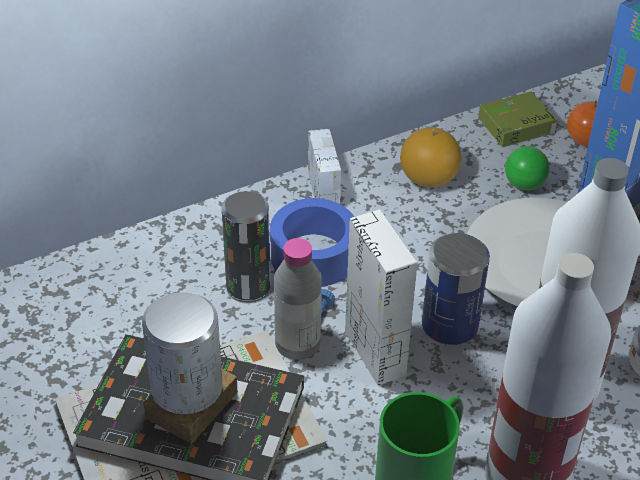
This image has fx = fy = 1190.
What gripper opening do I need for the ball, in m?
0.05
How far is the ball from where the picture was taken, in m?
1.51
